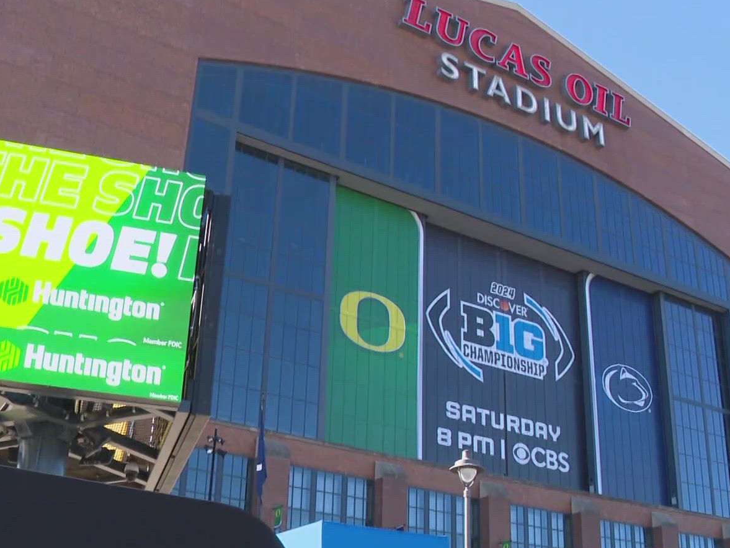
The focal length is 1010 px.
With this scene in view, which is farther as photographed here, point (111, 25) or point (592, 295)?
point (592, 295)

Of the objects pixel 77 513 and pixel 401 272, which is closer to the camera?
pixel 77 513

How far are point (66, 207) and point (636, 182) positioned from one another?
157ft

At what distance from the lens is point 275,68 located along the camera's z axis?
1792 inches

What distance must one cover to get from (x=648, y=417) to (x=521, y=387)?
9432 mm

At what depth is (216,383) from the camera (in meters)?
38.8

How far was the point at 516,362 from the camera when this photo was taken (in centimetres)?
5025

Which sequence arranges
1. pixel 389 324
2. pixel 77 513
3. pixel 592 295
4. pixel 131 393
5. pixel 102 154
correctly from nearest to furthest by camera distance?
pixel 77 513, pixel 131 393, pixel 102 154, pixel 389 324, pixel 592 295

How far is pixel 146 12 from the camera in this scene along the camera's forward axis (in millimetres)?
42138

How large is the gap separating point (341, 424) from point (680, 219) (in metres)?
28.0

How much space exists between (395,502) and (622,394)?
18334mm

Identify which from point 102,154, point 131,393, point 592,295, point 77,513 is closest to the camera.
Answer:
point 77,513

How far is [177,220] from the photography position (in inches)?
601

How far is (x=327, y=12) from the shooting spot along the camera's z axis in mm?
47835

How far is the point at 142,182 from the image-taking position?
15.3 meters

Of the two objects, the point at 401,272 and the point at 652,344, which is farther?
the point at 652,344

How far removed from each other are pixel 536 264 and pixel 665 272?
9113mm

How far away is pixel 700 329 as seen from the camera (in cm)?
5961

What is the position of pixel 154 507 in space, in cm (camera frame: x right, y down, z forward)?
(-201, 224, 974)

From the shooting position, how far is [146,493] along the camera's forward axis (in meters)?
9.71

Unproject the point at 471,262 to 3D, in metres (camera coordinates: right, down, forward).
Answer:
(5.43, -0.60, 50.93)

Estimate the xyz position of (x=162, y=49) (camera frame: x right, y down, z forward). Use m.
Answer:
(-8.30, -9.24, 42.12)

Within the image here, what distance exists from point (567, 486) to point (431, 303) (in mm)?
11693
